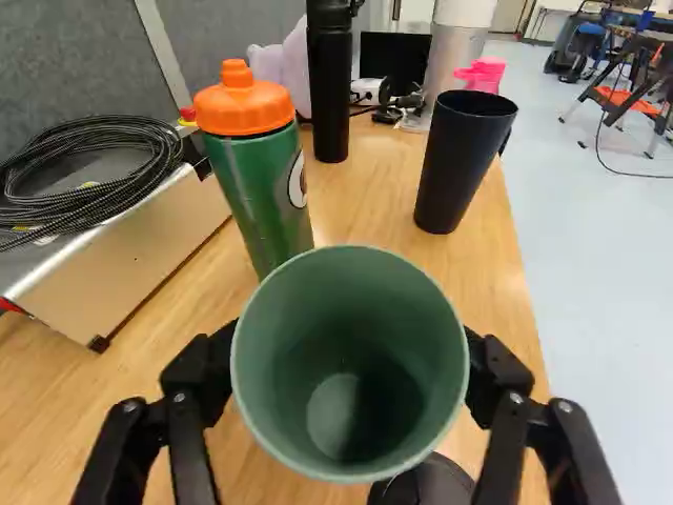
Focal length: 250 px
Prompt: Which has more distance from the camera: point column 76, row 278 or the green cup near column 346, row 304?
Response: Looks like point column 76, row 278.

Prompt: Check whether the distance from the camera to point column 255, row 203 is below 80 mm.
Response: no

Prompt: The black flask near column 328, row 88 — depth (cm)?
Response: The camera is 41.5 cm from the black flask near column 328, row 88.

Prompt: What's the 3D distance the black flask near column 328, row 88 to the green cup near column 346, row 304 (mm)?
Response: roughly 409 mm

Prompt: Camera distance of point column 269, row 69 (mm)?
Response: Somewhere near 540 mm.

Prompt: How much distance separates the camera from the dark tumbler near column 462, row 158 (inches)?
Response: Close to 11.0 in.

